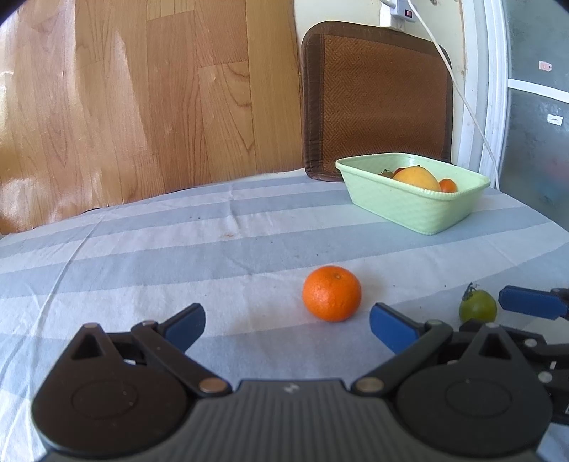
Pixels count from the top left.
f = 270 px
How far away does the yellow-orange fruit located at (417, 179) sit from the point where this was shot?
It's about 25.0 cm away.
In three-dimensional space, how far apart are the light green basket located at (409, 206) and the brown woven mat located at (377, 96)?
Somewhere around 32.7 cm.
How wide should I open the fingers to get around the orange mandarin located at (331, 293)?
Close to 3.8 cm.
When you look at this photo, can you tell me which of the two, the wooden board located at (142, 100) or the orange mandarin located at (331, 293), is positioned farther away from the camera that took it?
The wooden board is further.
